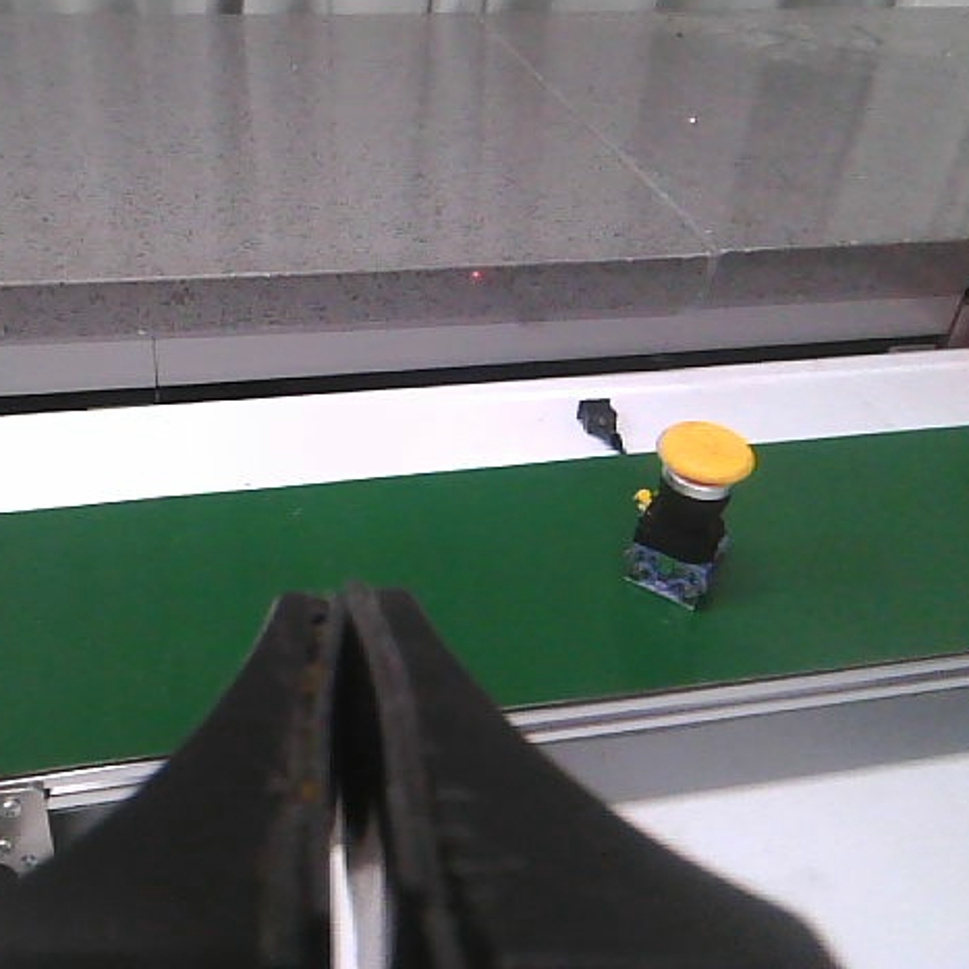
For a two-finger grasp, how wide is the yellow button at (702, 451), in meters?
Best guess: 0.037m.
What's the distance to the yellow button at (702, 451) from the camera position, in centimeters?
It's 41.7cm away.
